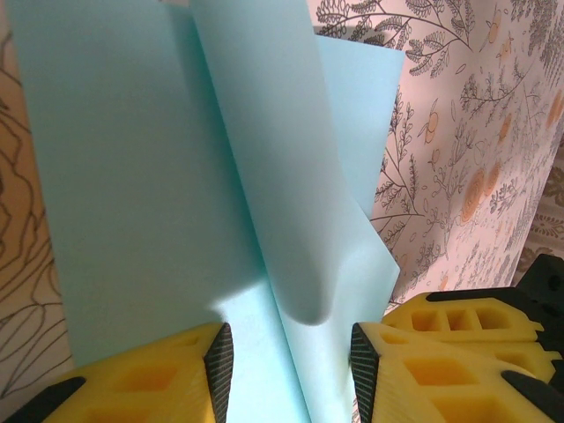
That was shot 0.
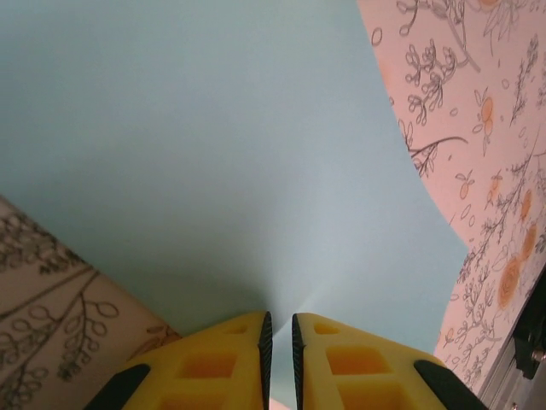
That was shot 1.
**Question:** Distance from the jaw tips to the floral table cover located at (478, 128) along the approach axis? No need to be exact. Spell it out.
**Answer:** Nine centimetres

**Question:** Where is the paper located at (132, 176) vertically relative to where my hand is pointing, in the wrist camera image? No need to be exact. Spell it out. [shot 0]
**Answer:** Up five centimetres

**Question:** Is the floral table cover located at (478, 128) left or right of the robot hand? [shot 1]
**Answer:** Right

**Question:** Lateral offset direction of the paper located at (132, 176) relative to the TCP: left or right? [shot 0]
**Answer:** Left

